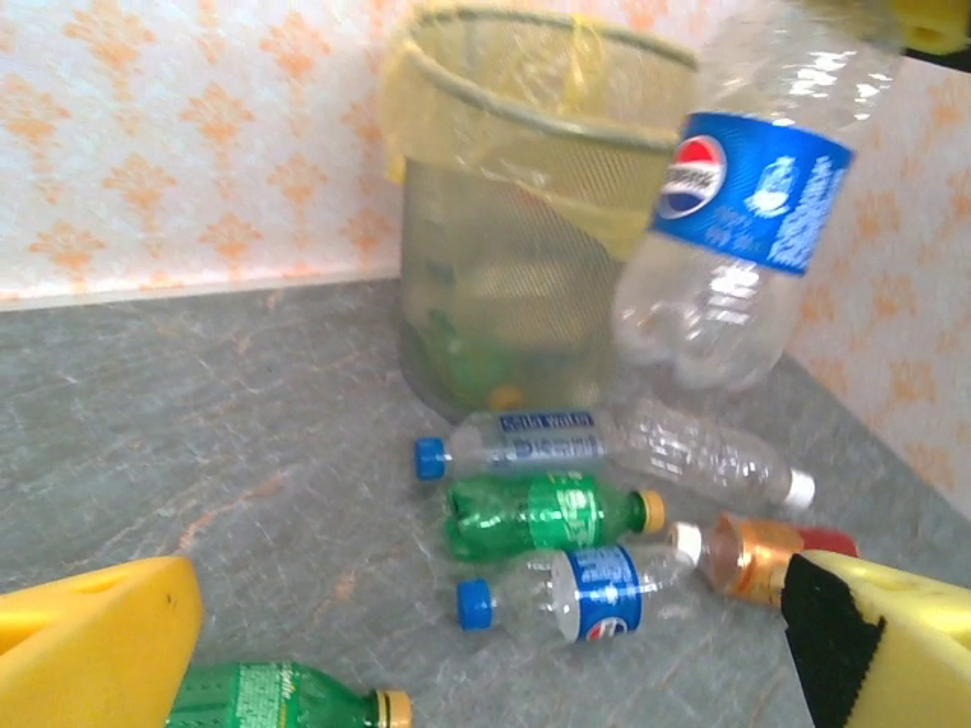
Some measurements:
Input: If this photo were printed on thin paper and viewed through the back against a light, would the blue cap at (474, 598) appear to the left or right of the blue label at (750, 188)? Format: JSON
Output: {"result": "right"}
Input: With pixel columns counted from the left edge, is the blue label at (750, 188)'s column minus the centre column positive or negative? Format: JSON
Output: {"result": "positive"}
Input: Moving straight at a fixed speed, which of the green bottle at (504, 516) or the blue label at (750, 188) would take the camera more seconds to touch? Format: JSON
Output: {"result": "the green bottle"}
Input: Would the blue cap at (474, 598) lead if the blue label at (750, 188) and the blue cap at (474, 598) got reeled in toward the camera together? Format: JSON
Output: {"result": "no"}
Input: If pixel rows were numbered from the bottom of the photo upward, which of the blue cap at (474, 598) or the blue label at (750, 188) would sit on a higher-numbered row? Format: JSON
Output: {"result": "the blue label"}
